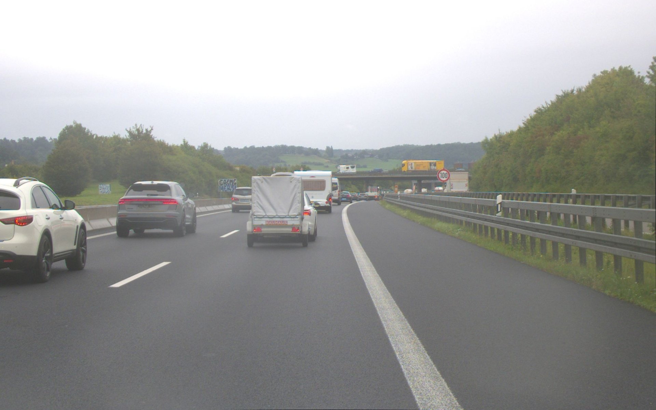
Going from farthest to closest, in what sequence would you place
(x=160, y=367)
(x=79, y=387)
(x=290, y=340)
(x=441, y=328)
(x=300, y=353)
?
(x=441, y=328) > (x=290, y=340) > (x=300, y=353) > (x=160, y=367) > (x=79, y=387)

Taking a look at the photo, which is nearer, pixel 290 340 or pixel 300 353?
pixel 300 353

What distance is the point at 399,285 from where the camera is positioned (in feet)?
59.2

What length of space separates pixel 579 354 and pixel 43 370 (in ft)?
15.5

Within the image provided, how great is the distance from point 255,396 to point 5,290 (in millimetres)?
9585

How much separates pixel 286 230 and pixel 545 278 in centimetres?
1044

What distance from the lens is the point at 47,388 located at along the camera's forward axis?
890 cm

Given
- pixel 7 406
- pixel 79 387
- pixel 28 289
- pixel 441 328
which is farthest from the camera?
pixel 28 289

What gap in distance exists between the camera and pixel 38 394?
338 inches

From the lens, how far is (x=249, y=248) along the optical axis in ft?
93.0

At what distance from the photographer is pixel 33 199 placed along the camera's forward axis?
17907 mm

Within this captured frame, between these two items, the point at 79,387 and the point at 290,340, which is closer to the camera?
the point at 79,387

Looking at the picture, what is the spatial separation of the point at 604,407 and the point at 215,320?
5.89 meters

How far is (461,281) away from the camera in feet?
61.3

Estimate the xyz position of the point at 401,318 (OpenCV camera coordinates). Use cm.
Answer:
(87, 134, 1343)

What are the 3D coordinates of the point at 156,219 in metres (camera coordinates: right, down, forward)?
(-4.98, 0.56, 34.54)

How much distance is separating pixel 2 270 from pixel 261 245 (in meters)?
11.5

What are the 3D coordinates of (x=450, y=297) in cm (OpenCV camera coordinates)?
(170, 131, 1600)

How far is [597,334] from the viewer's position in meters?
12.0

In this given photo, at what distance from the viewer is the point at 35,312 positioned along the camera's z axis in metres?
13.8

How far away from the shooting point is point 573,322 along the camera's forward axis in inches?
520

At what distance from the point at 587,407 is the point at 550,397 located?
0.43m
